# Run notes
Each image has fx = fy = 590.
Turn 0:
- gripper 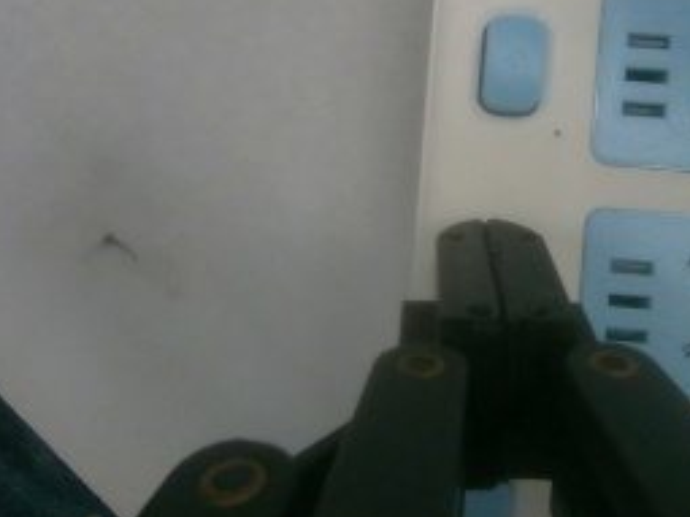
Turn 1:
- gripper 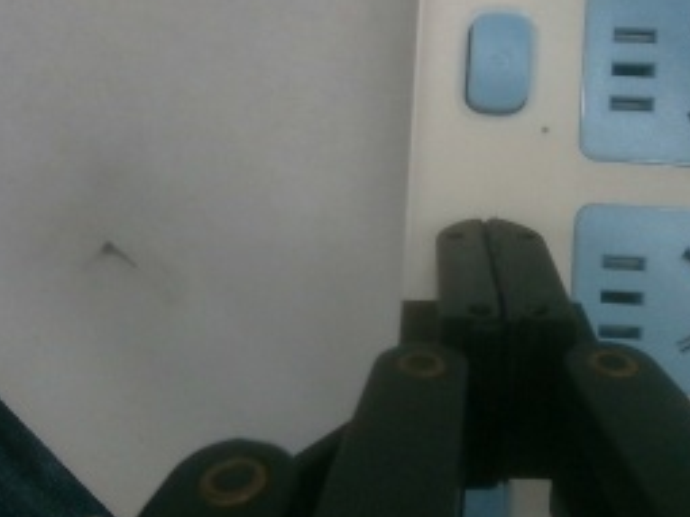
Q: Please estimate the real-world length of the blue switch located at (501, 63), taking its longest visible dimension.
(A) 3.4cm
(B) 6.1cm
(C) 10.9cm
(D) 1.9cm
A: (D)
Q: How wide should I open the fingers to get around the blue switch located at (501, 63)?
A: 1.2cm.
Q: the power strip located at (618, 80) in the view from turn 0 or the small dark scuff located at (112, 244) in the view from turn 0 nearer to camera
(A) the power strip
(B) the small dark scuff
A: (A)
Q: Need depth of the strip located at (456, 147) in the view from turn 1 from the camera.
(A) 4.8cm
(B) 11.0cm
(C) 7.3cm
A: (B)
